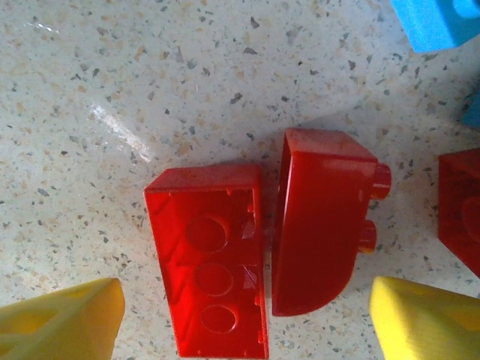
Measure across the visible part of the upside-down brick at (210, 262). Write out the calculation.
Real size ≈ 3.1 cm
Opposite edges: (160, 264), (263, 260)
Apparent size = sqrt((263 - 160)^2 + (264 - 260)^2) = 103 px
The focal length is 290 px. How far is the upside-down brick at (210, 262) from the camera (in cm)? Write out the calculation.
Distance = focal length * real size / apparent size = 290 * 3.1 / 103 = 8.7 cm
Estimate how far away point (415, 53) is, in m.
0.08
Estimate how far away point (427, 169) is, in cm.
9.4
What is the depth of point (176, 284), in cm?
9.1
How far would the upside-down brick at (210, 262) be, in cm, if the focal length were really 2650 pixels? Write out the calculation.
Distance = focal length * real size / apparent size = 2650 * 3.1 / 103 = 79.8 cm
